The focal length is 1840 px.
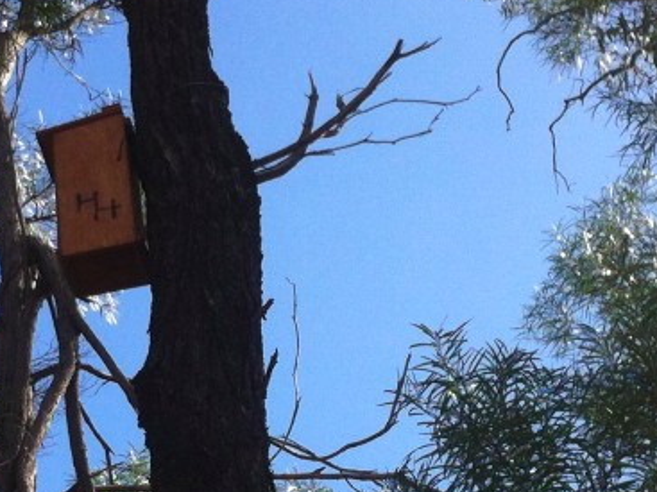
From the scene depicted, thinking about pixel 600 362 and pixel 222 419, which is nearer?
pixel 222 419

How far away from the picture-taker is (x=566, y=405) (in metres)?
3.45

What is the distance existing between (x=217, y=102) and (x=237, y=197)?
7.7 inches

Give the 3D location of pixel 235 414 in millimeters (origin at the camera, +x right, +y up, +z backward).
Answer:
(-141, -254, -2780)

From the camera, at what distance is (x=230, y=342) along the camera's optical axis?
285 centimetres

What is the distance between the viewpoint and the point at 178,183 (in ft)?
9.86

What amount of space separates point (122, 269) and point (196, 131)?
0.42 m

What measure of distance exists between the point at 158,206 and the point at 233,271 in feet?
0.65

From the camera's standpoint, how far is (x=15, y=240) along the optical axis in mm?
5926

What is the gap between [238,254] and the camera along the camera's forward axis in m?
2.94

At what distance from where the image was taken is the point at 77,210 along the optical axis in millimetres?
3359

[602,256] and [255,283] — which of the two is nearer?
[255,283]

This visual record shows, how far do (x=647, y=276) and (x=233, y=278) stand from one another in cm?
243

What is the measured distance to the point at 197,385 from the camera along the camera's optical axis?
280 centimetres

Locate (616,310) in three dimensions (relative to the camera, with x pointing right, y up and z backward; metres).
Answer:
(0.68, -0.15, -4.43)

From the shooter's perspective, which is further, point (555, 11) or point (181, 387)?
point (555, 11)

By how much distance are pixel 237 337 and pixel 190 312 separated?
82 millimetres

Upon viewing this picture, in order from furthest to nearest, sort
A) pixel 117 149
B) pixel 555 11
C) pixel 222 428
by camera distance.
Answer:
pixel 555 11 → pixel 117 149 → pixel 222 428

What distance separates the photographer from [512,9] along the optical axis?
611 cm

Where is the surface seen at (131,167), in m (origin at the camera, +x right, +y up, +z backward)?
(-0.36, 0.14, -3.32)

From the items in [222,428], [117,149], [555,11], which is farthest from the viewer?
[555,11]

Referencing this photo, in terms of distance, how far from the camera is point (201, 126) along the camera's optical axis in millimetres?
3055

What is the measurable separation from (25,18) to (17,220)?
1.66 metres
